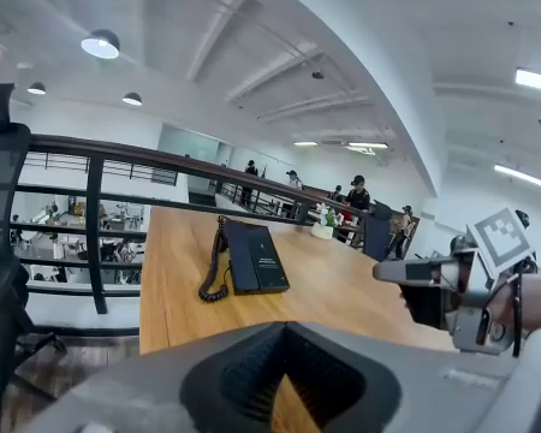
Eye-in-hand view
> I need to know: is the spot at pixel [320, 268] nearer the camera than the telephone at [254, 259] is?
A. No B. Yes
A
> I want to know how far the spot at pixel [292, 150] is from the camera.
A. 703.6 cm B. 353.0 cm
A
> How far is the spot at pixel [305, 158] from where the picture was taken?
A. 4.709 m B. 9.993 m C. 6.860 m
C
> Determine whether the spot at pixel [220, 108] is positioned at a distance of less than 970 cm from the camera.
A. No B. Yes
B
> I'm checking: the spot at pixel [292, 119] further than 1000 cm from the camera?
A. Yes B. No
B
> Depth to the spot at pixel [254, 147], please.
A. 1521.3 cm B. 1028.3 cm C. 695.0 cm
C
